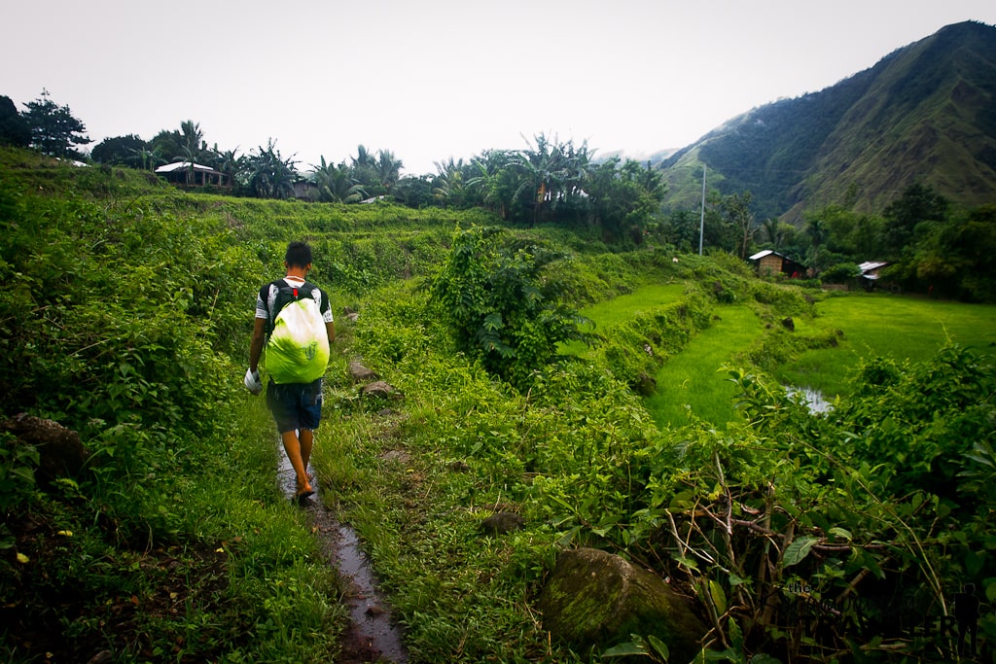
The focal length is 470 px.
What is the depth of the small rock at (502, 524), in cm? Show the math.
Edges: (480, 525), (525, 524)
Physical size ~ 27.2 cm
Size in pixels = sqrt((525 - 480)**2 + (525 - 524)**2) = 45 px
Depth = focal length * physical size / size in pixels = 470 * 27.2 / 45 = 284.1 cm
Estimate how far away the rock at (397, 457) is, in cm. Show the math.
Edges: (382, 455), (409, 458)
Physical size ~ 22.7 cm
Size in pixels = sqrt((409 - 382)**2 + (458 - 455)**2) = 27 px
Depth = focal length * physical size / size in pixels = 470 * 22.7 / 27 = 395.1 cm
